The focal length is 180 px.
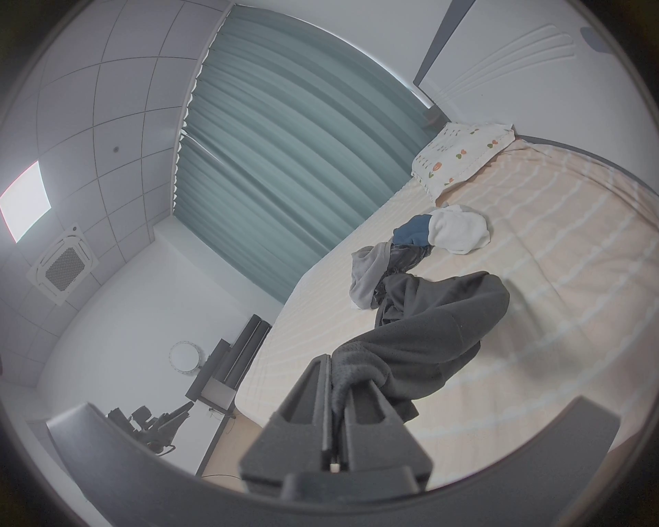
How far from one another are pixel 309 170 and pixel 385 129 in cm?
79.2

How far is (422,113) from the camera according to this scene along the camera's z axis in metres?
1.041

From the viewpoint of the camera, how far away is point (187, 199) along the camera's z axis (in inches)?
88.96

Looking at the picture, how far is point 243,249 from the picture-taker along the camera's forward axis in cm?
257.9

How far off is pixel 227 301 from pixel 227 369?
1.131 meters

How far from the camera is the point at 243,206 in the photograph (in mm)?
2079

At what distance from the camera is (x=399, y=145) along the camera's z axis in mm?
1250

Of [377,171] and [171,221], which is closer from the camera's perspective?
[377,171]

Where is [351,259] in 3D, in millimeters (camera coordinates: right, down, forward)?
(137, -23, 1060)

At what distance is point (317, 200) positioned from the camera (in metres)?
1.780

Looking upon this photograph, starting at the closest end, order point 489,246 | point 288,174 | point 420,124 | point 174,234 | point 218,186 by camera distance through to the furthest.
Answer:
point 489,246 → point 420,124 → point 288,174 → point 218,186 → point 174,234

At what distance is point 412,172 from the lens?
3.448 ft

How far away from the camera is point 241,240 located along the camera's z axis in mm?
2475

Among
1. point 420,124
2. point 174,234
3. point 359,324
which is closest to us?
point 359,324

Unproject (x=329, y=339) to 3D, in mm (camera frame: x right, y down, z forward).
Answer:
(3, 292, 654)

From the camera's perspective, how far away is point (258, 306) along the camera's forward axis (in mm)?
2937

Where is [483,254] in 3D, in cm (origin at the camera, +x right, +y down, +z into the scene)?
(35.7, -2.3, 32.9)

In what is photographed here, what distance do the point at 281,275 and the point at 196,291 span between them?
1547 millimetres

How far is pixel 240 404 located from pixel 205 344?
2058 millimetres

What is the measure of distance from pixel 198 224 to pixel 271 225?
1524 millimetres

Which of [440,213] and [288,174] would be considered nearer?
[440,213]

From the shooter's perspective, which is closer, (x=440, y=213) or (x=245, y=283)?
(x=440, y=213)

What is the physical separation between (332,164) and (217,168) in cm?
147.3
